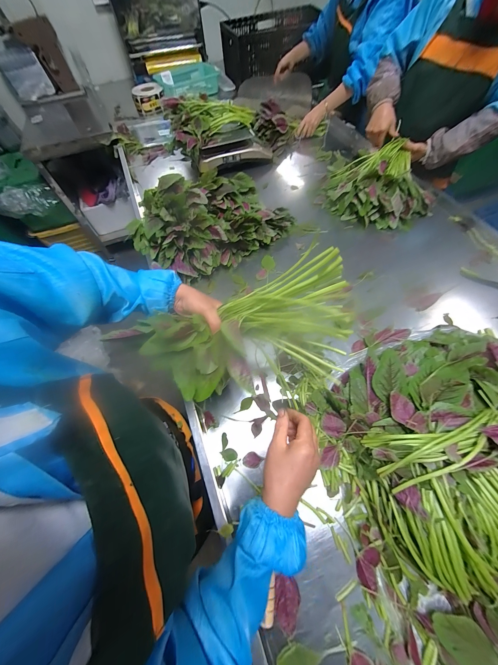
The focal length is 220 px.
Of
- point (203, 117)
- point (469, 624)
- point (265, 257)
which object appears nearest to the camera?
point (469, 624)

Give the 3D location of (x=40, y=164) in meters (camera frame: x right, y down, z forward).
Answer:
(-1.141, -0.918, 1.218)

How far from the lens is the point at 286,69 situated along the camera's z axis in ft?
3.821

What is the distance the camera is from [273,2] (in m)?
1.405

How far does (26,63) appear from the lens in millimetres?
1222

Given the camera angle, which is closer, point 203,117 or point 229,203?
point 229,203

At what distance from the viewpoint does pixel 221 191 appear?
0.804 metres

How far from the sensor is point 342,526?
1.413 feet

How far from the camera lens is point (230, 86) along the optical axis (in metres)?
1.329

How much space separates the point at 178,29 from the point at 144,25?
1.147 feet

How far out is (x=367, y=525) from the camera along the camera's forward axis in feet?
1.376

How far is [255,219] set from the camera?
754 mm

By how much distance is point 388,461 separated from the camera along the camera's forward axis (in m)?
0.416

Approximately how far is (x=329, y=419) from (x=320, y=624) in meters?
0.325

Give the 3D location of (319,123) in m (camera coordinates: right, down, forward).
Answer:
(0.326, -0.961, 1.024)

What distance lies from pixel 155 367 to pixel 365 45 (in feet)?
4.420

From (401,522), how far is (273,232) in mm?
810

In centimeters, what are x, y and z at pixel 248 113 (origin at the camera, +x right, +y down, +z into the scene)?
(-0.1, -92.5, 94.3)

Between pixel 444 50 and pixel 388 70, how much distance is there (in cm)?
14.8

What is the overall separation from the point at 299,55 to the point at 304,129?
0.428 metres

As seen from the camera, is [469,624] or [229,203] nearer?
[469,624]

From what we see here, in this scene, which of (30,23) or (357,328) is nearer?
(357,328)

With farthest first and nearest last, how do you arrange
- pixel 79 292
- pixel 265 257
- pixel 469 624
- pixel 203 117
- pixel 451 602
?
pixel 203 117 > pixel 265 257 > pixel 451 602 > pixel 469 624 > pixel 79 292
